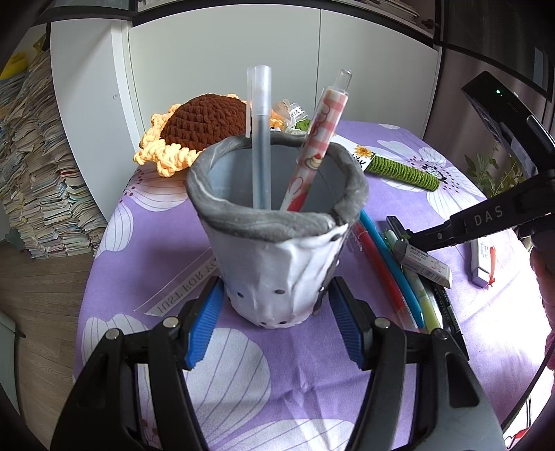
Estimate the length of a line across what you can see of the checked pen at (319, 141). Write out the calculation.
True span ≈ 1.0 cm
Opposite edges: (306, 136), (328, 145)
Apparent span = √((328 − 306)² + (145 − 136)²) = 24 px
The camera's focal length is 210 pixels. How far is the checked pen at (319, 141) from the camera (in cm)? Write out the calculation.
Distance = focal length × true span ÷ apparent span = 210 × 1.0 ÷ 24 = 8.8 cm
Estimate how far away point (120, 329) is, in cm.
11.4
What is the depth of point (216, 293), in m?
0.105
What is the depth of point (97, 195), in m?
0.515
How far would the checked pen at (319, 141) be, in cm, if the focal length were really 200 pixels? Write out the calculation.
Distance = focal length × true span ÷ apparent span = 200 × 1.0 ÷ 24 = 8.3 cm
